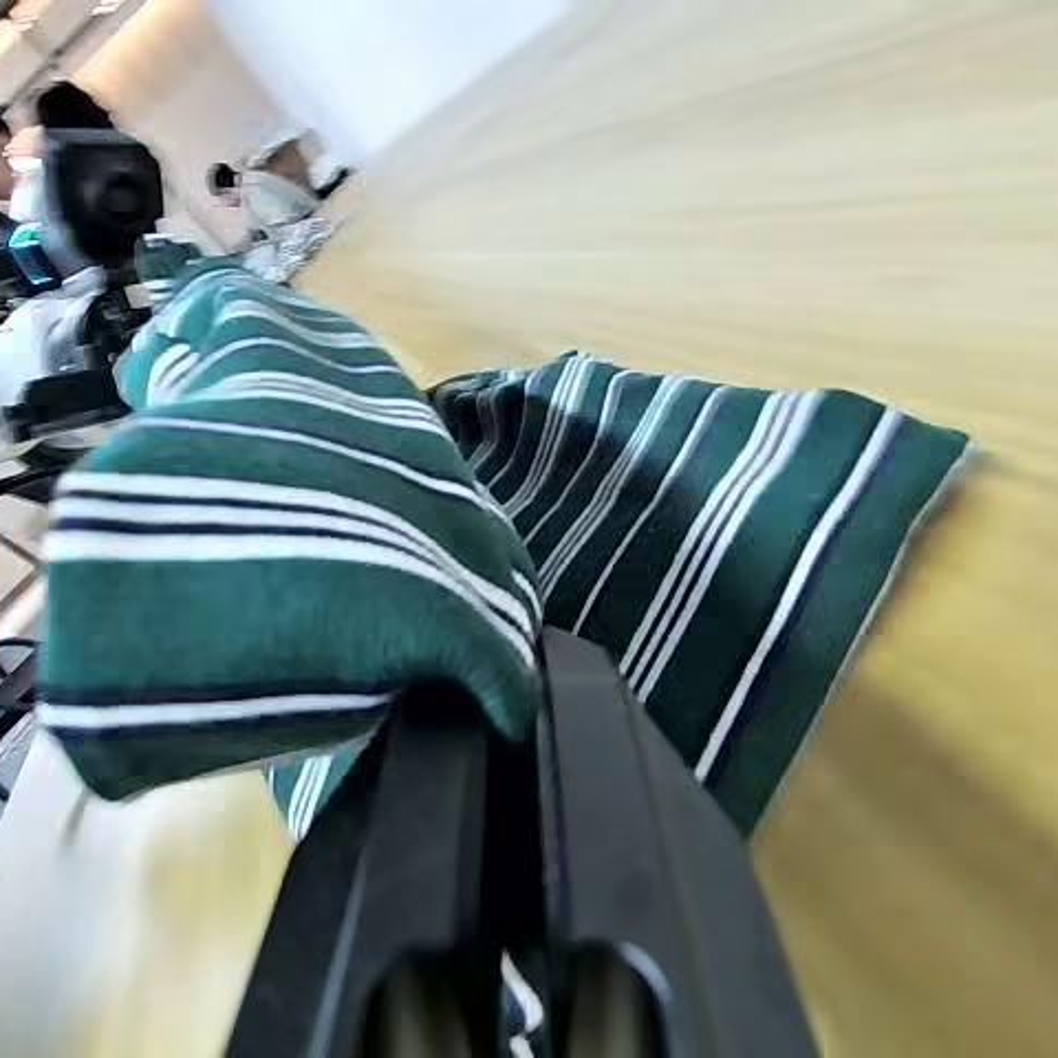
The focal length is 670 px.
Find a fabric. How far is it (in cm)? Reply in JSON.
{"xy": [281, 552], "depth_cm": 7.7}
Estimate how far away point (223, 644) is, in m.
0.073
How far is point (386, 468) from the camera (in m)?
0.096
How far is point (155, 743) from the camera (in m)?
0.071
